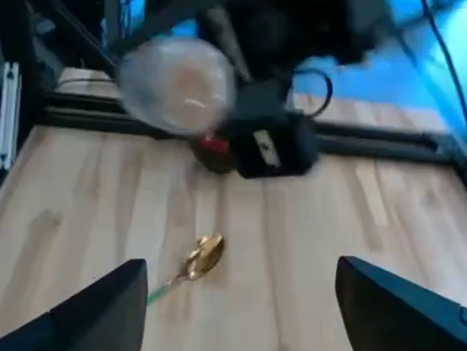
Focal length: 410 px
Q: What distance along the pointing axis separates the jaws from the spoon, in mm? Return JSON.
A: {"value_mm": 363}
Q: sideways offset the spoon vs gripper
(in mm) Return JSON. Count right as positive.
A: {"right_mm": -24}
